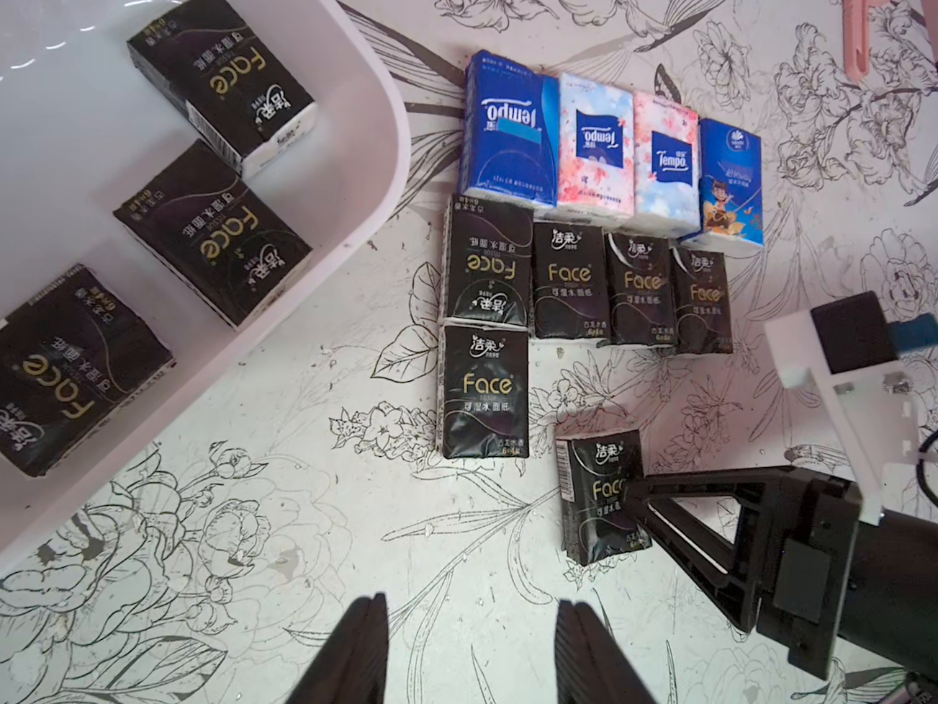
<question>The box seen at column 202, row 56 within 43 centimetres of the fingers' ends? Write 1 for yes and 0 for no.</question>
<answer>1</answer>
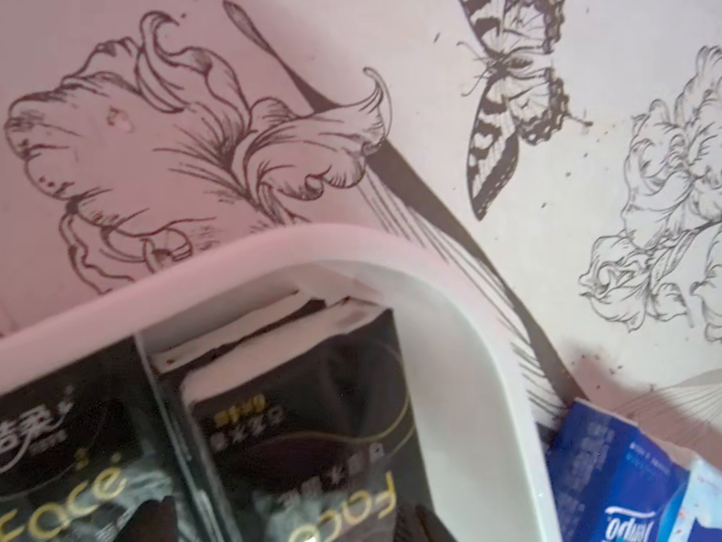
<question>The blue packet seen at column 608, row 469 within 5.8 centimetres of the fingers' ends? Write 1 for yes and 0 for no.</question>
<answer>0</answer>
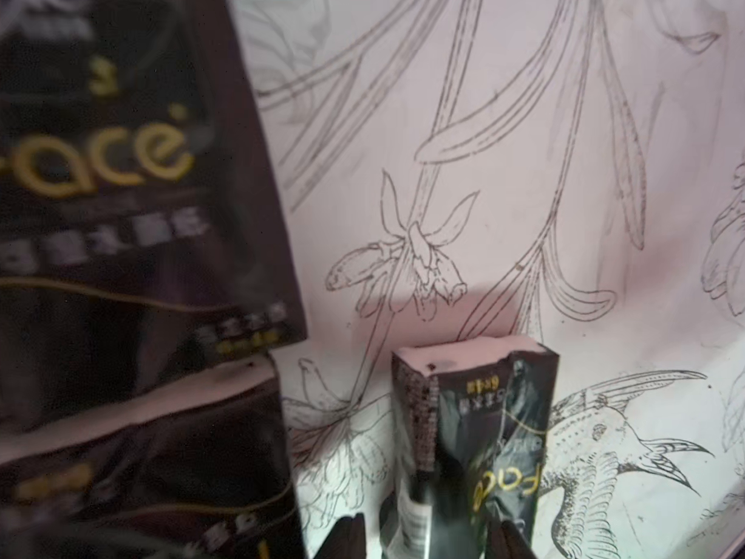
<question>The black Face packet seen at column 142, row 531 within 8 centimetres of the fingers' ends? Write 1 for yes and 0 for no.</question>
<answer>1</answer>
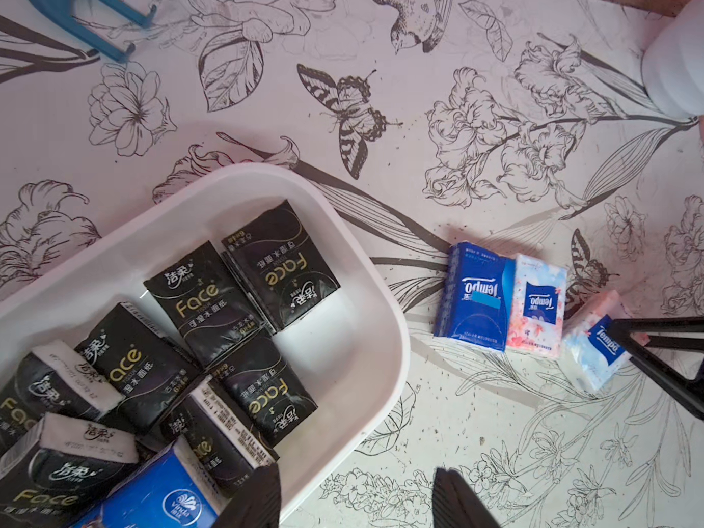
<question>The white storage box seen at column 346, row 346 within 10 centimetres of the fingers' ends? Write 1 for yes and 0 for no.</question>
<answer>0</answer>
